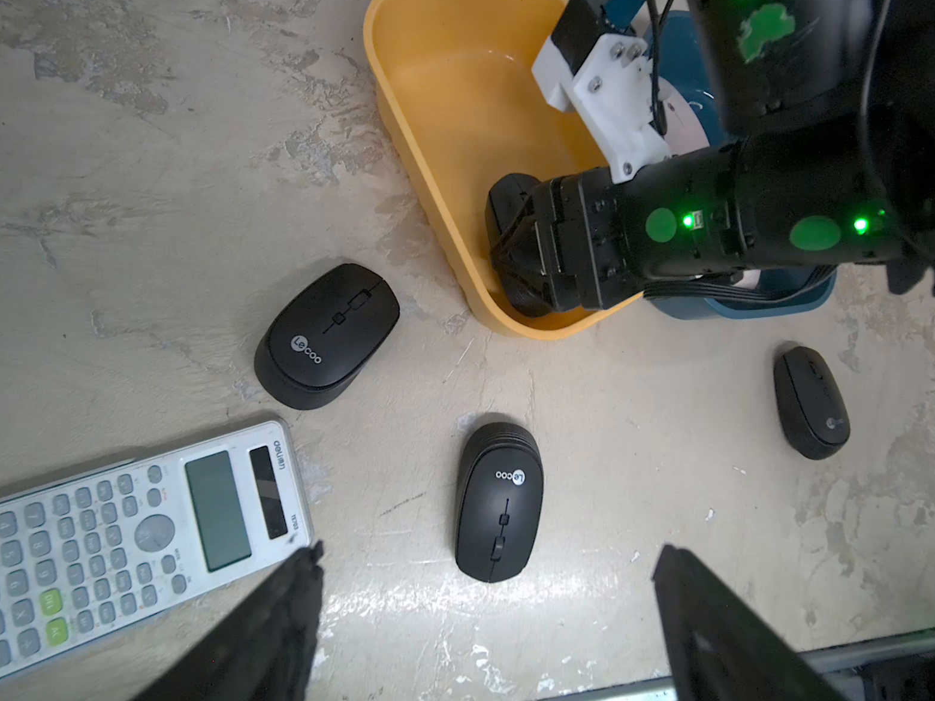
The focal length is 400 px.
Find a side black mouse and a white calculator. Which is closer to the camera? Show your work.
Side black mouse: pixel (810, 404), depth ≈ 36.2 cm
White calculator: pixel (71, 559), depth ≈ 20.6 cm
Compare the depths: 20.6 < 36.2
Closer: white calculator
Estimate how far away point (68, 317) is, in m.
0.23
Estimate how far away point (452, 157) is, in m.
0.32
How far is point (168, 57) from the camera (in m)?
0.27
